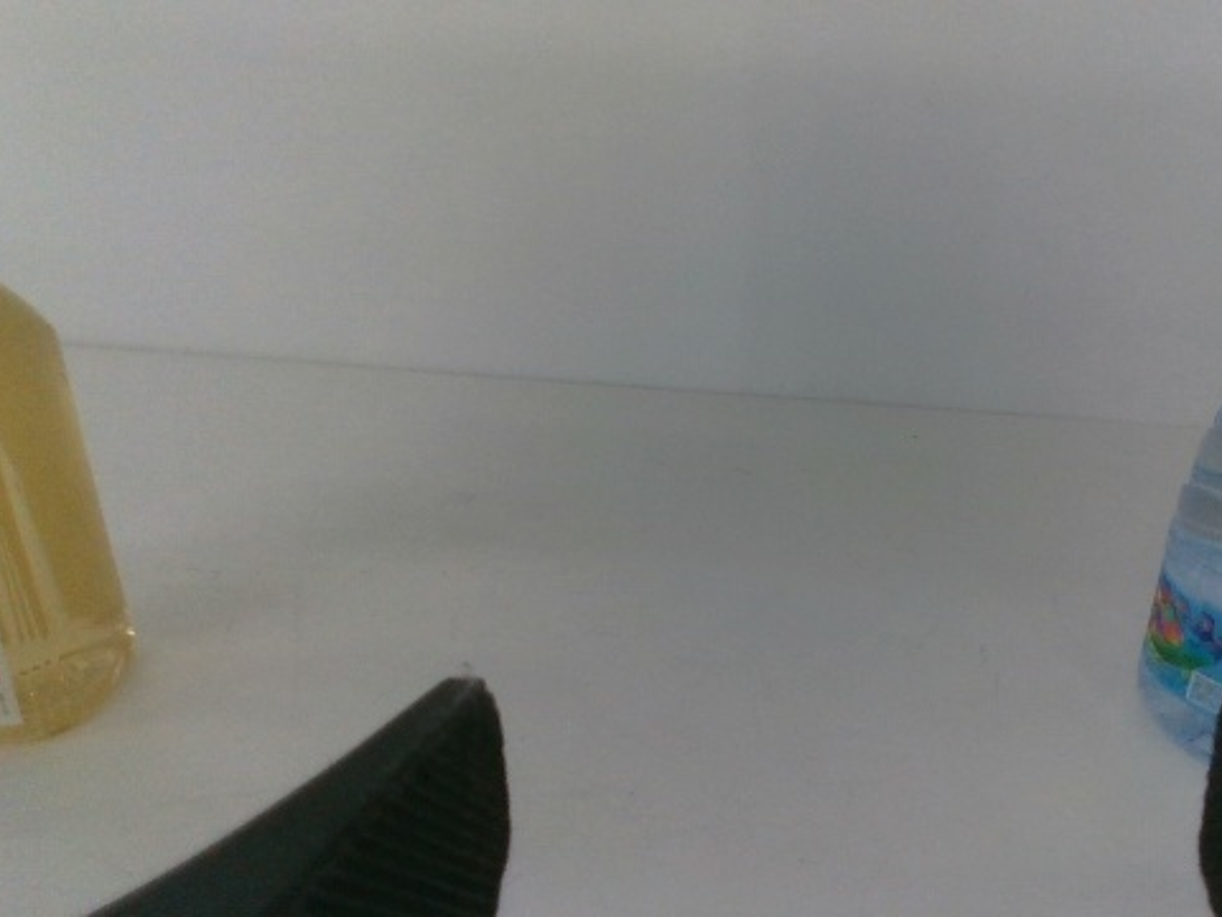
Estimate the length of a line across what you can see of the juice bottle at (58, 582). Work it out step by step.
Physical span ≈ 12.7 cm
Endpoints: (58, 345), (58, 734)
Span in pixels = 734 − 345 = 389 px
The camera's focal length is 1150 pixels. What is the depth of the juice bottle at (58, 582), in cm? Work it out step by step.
Depth = focal length × physical span ÷ span in pixels = 1150 × 12.7 ÷ 389 = 37.5 cm
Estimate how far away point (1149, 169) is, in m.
0.58
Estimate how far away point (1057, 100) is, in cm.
56.6
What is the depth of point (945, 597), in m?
0.48
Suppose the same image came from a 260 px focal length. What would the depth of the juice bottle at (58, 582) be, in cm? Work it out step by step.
Depth = focal length × physical span ÷ span in pixels = 260 × 12.7 ÷ 389 = 8.5 cm
